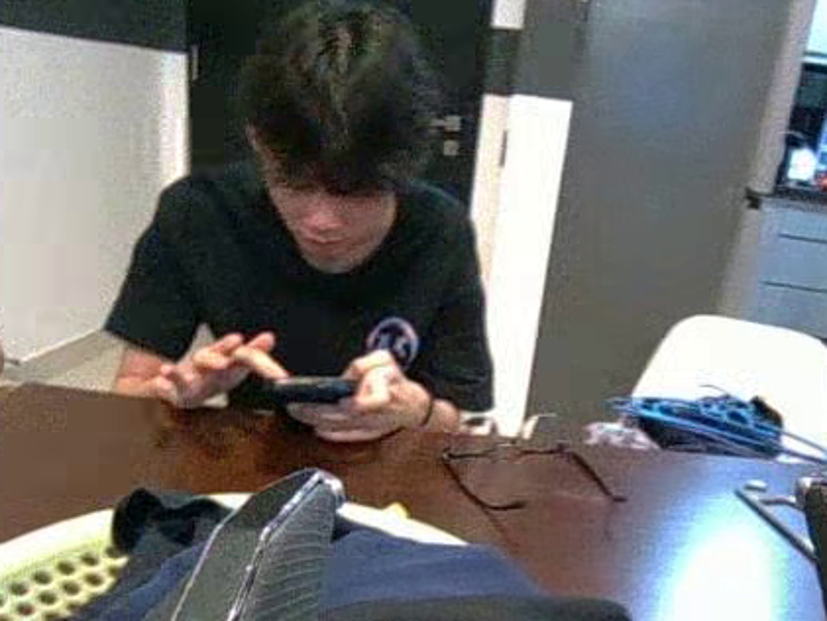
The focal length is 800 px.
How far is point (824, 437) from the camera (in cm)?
113.9
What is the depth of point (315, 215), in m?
0.774
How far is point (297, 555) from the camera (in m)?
0.096
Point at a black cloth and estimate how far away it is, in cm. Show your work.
Location: (217, 262)
Edge pixels: (138, 243), (484, 303)
Span in the image = √((484 − 138)² + (303 − 243)²) = 351 px
Physical span ≈ 39.6 cm
Distance = focal length × physical span / span in the image = 800 × 39.6 / 351 = 90.3 cm
